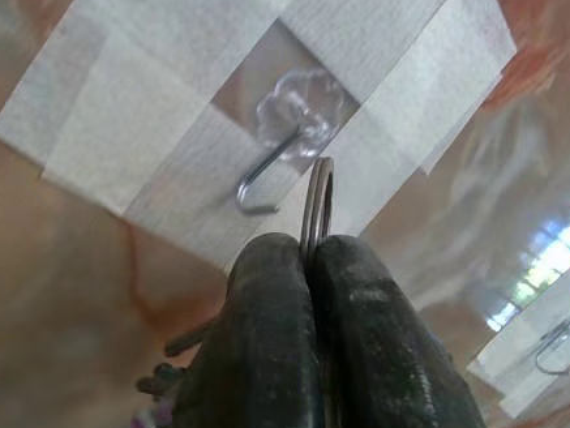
1. How far into the scene is pixel (x=223, y=159), counting from the camera?
0.121m.
2. Pixel (x=545, y=157) vs pixel (x=176, y=249): how much deeper into the scene is the first?
by 0.045m
3. Estimate the distance from the camera to pixel (x=368, y=342).
Approximately 0.064m.
4. How distant is pixel (x=140, y=189) from pixel (x=223, y=159)?
Estimated: 0.020m.
5. Where along the depth axis is pixel (x=121, y=221), counting from the camera?
Around 0.118m.
6. what's the real distance pixel (x=545, y=157) to pixel (x=121, y=221)
0.135m or so.
7. Report the depth value at pixel (x=140, y=189).
0.116m from the camera.
